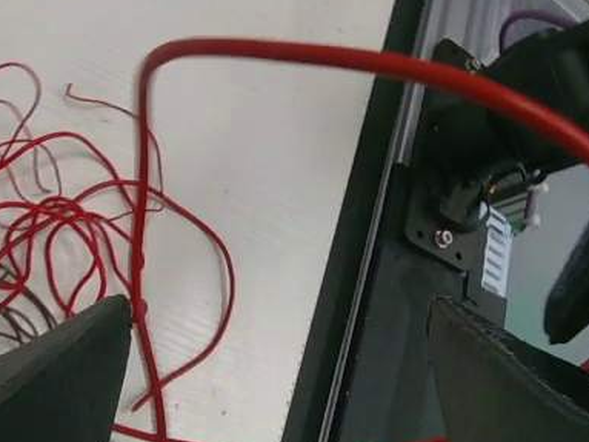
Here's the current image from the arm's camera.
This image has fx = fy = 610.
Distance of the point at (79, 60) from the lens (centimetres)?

Maybe 35.6 centimetres.

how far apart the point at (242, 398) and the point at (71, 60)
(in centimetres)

approx 22.2 centimetres

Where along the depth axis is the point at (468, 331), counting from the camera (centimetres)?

The camera is 12.0 centimetres from the point at (468, 331).

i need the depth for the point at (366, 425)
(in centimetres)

Its depth is about 39.2 centimetres.

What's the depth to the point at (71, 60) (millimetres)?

Somewhere near 353 millimetres.

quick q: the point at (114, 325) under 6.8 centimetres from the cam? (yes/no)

No

